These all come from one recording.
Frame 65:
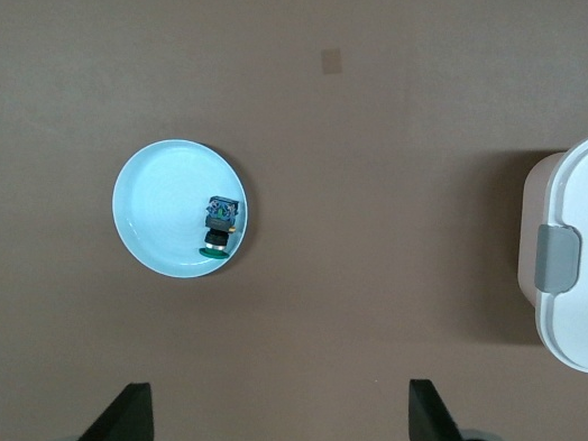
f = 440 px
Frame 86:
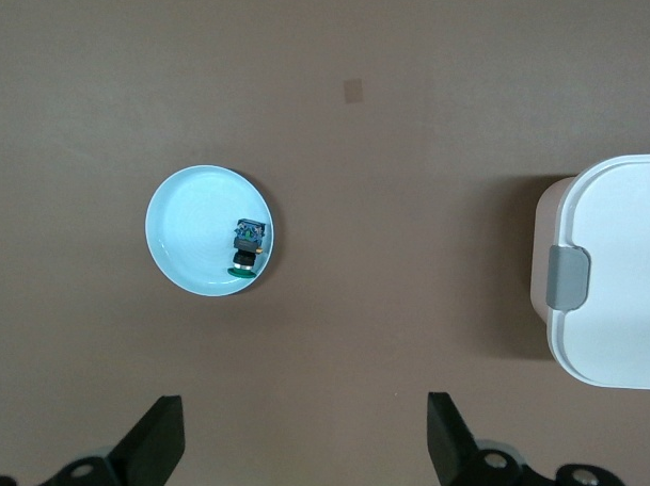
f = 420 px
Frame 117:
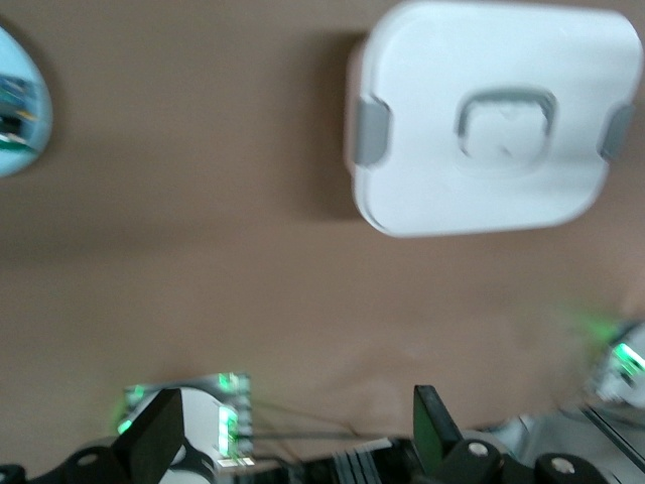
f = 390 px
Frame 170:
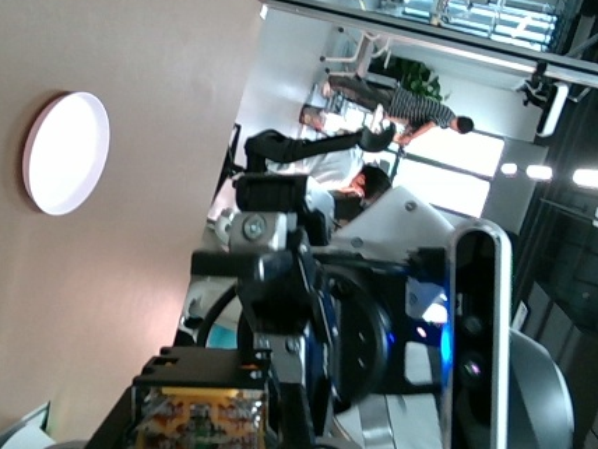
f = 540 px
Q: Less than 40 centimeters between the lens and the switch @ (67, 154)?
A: no
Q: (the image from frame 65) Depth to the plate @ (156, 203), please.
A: The range from the camera to the plate @ (156, 203) is 60 centimeters.
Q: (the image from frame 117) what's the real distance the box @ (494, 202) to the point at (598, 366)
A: The vector from the box @ (494, 202) to the point at (598, 366) has a length of 72 centimeters.
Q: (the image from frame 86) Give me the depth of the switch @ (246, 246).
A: The scene depth at the switch @ (246, 246) is 56 centimeters.
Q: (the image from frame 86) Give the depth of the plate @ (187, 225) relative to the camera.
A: The z-distance from the camera to the plate @ (187, 225) is 60 centimeters.
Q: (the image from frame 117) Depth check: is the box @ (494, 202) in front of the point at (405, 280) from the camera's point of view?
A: yes
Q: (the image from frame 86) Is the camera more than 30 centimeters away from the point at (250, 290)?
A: yes
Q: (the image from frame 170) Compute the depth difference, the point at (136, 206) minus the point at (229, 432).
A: The range offset of the point at (136, 206) beyond the point at (229, 432) is 94 centimeters.
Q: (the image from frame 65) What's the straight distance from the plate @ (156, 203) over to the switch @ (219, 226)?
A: Measured point to point, the plate @ (156, 203) and the switch @ (219, 226) are 10 centimeters apart.
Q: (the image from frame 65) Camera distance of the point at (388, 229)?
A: From where the picture was taken, the point at (388, 229) is about 57 centimeters away.
